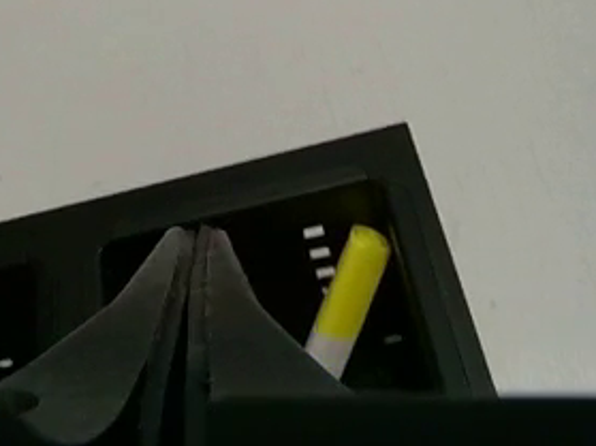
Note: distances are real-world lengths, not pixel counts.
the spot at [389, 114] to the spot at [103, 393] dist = 0.32 m
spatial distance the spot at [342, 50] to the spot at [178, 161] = 0.10 m
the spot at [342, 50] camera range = 0.40 m
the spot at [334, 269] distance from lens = 0.24 m
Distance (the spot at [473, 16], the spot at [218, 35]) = 0.13 m
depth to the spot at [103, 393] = 0.08 m
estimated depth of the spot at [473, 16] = 0.40 m
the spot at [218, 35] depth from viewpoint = 0.42 m
